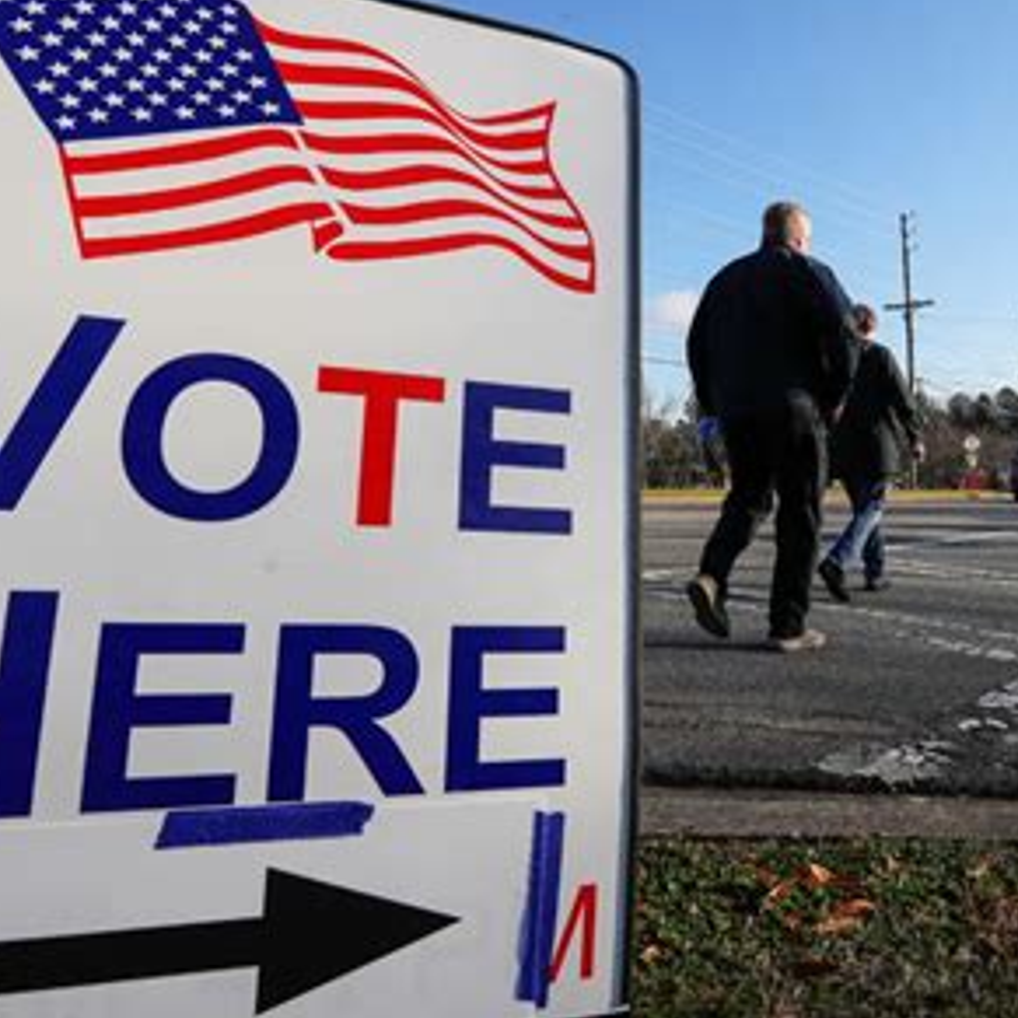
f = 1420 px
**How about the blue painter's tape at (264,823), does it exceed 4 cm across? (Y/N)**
N

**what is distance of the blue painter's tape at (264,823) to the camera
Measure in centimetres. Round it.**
Approx. 95 cm

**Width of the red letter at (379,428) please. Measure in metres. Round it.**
Approx. 0.09 m

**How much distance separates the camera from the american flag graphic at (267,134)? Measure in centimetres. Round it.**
Approx. 100 cm

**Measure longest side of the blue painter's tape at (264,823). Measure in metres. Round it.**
Approx. 0.14 m

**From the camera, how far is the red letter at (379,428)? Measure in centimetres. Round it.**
Approx. 101 cm

